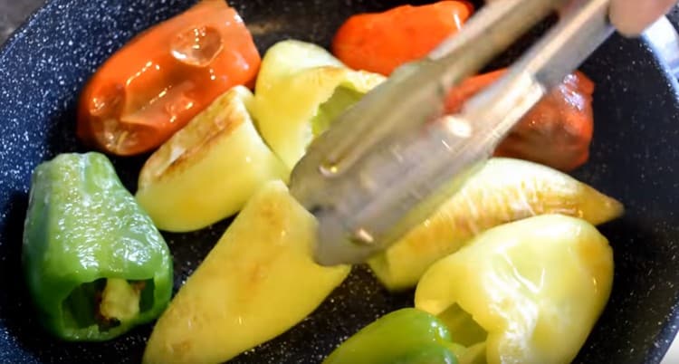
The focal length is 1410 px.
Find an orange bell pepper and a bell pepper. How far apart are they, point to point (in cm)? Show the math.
Orange bell pepper: at (543, 122), depth ≈ 57.8 cm
Bell pepper: at (488, 212), depth ≈ 55.7 cm
Difference across the image ≈ 4.4 cm
Depth difference = 57.8 - 55.7 = 2.1 cm
Total distance = sqrt(difference across the image^2 + depth difference^2) = sqrt(4.4^2 + 2.1^2) = 4.9 cm
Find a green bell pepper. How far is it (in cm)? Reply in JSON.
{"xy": [90, 251], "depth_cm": 52.7}
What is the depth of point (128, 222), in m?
0.548
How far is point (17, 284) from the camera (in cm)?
54.5
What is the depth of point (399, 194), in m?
0.454
